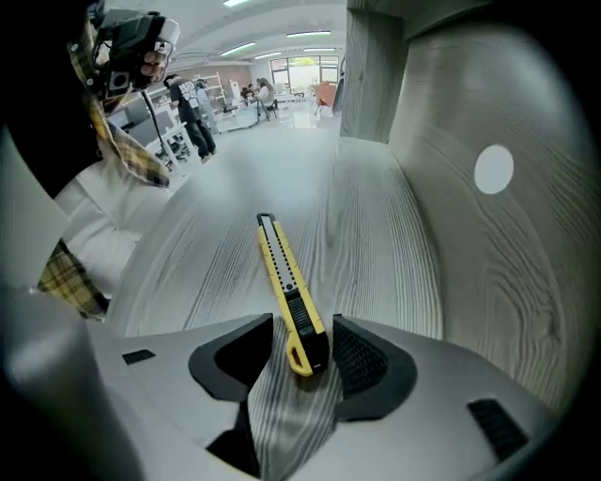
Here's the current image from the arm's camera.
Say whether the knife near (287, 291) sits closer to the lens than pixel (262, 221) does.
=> Yes.
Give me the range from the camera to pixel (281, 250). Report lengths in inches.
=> 5.3 in.
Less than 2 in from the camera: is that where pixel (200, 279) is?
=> No.
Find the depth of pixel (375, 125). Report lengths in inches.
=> 11.0 in.
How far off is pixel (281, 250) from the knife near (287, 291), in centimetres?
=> 4.0 cm.
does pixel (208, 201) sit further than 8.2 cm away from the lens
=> Yes.
